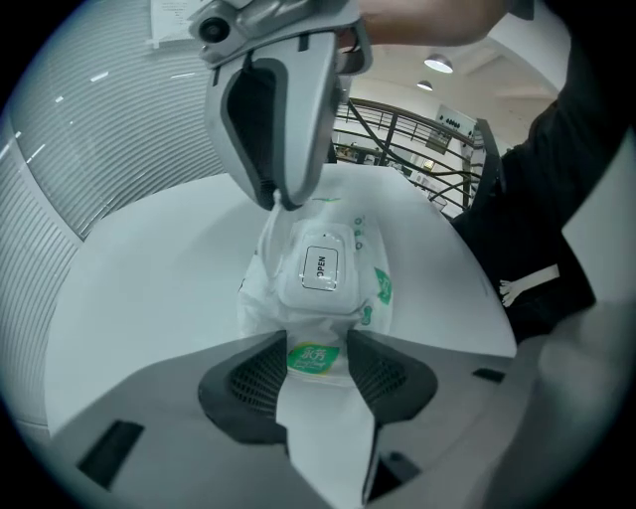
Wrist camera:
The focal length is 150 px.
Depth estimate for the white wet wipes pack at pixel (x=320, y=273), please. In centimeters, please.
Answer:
12.5 cm
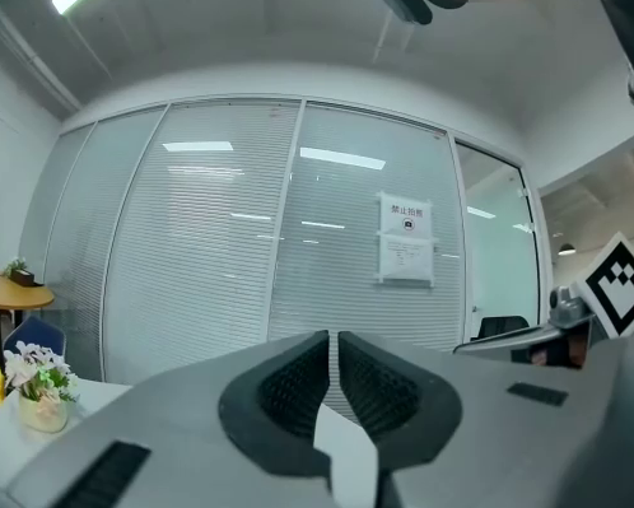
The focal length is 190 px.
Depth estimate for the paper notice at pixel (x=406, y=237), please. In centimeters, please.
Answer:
98.8 cm
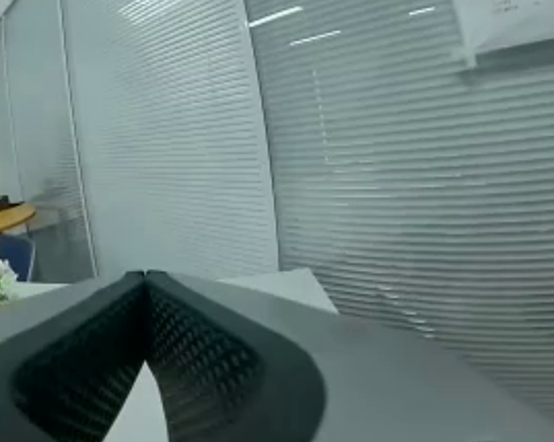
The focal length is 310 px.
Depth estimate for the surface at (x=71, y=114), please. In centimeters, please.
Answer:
139.4 cm
